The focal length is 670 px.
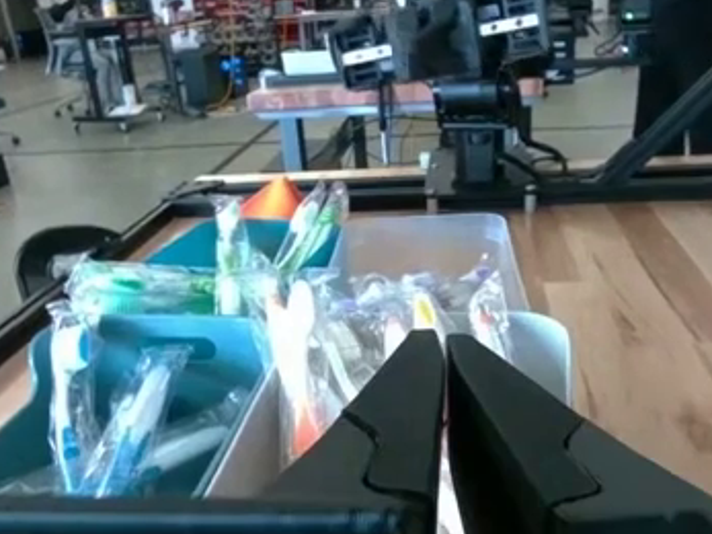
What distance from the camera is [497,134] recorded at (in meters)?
0.725

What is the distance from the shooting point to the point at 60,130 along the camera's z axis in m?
4.421

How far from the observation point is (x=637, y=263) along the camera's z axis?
552mm

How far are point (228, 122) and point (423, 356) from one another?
3.995 metres

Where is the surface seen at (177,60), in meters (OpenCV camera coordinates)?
(-1.096, -1.269, 4.100)

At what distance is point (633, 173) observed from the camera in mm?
691

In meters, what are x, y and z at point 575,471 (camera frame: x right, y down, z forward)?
(0.021, 0.019, 0.063)

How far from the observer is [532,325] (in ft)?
1.001

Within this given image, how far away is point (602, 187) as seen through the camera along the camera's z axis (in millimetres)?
684

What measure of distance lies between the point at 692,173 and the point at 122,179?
3368 mm

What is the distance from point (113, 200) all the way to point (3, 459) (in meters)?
3.242

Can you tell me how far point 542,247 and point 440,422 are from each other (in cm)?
54.4

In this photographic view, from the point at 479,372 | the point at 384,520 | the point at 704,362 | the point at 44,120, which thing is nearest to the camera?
the point at 384,520

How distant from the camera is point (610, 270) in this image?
54.4 centimetres

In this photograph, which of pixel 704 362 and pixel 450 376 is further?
pixel 704 362

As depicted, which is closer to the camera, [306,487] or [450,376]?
[306,487]

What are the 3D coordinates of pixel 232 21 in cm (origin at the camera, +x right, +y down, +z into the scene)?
(-74.7, -149.2, 403.8)

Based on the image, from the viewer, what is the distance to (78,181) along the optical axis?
3648mm

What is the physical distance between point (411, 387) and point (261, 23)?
4.253 m

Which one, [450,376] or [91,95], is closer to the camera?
[450,376]

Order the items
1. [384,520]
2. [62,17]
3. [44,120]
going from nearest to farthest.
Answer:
[384,520] < [62,17] < [44,120]

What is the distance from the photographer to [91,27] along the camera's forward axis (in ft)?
13.440

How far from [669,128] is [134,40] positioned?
4.103 meters
